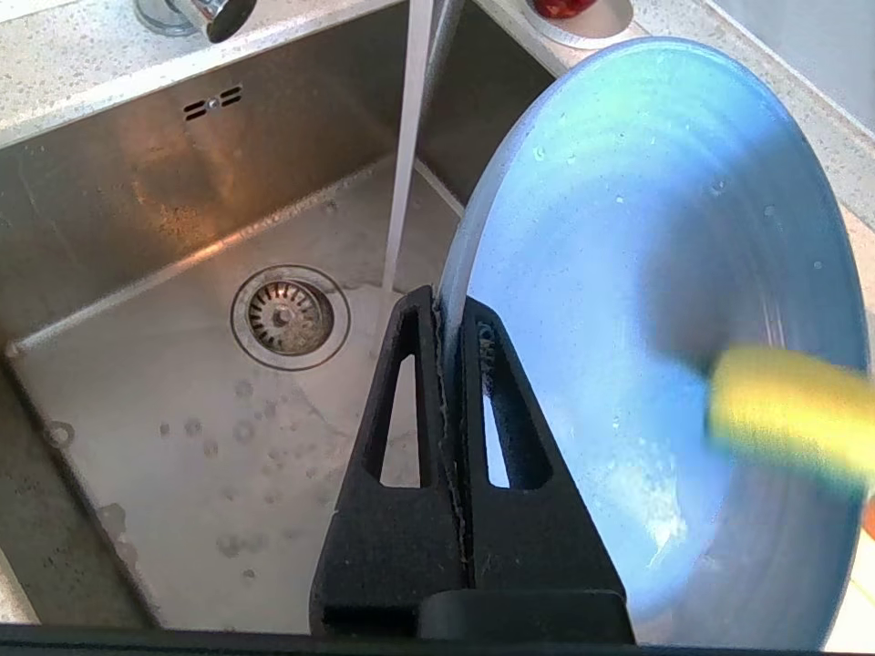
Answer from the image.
Query: i wonder if the drain strainer at (288, 312) is wider than 16 centimetres
Result: Nope
